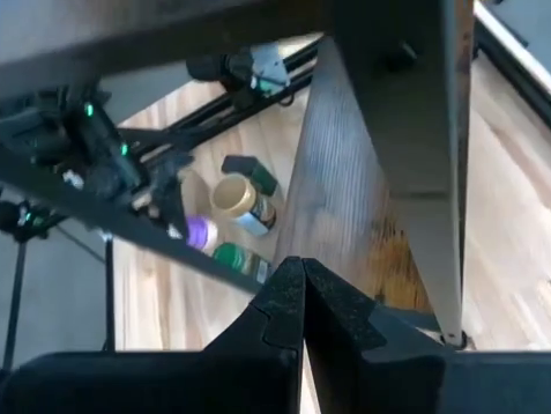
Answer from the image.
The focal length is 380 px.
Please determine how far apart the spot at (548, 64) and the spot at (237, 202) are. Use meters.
Approximately 1.413 meters.
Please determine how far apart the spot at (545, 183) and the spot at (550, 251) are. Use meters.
Approximately 0.087 meters.
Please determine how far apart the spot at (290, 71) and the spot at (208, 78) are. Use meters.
Approximately 0.170 meters.
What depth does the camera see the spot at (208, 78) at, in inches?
Approximately 24.6 inches.
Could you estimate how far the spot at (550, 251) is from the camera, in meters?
Approximately 0.428 meters.
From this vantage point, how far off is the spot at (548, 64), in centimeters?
Approximately 134.0 centimeters.
